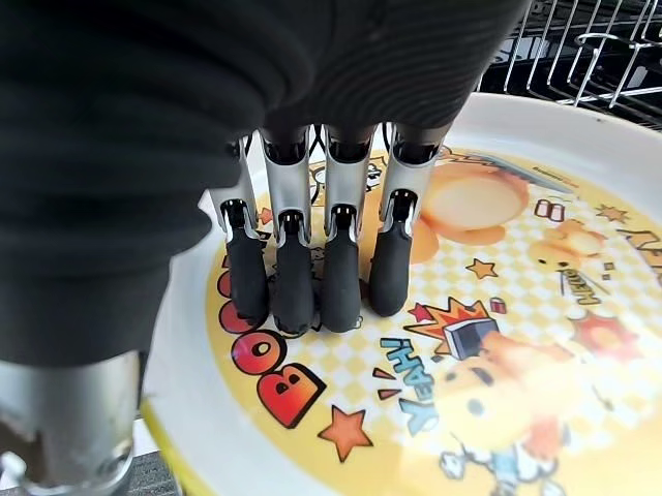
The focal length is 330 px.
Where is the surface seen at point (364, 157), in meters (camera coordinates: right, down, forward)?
(0.018, -0.040, 0.119)

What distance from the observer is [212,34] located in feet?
0.151

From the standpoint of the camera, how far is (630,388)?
0.103 m

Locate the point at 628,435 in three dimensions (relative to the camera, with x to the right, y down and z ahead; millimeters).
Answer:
(90, 49, 92)

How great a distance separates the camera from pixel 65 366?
2.43 inches

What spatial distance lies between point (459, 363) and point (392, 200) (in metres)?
0.060

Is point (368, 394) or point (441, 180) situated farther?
point (441, 180)

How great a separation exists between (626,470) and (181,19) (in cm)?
14.1

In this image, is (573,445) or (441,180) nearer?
(573,445)

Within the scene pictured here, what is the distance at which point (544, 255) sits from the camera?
13.9 cm

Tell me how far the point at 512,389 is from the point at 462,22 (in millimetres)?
99

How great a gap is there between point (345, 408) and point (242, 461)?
0.108 ft

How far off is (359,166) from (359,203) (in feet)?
0.049

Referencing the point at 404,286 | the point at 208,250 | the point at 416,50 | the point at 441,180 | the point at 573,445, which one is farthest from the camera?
the point at 441,180

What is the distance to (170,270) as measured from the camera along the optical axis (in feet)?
0.226

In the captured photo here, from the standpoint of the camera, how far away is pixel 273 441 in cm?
9.5

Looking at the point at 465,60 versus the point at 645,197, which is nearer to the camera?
the point at 465,60

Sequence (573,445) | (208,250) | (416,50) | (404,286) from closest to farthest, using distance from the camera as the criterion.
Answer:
(416,50)
(573,445)
(404,286)
(208,250)

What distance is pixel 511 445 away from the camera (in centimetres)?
9.2

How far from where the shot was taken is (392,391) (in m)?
0.103

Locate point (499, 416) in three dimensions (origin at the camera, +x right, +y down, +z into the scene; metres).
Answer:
(0.054, 0.044, 0.096)

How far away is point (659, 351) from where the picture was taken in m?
0.114

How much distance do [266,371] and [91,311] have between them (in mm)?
62
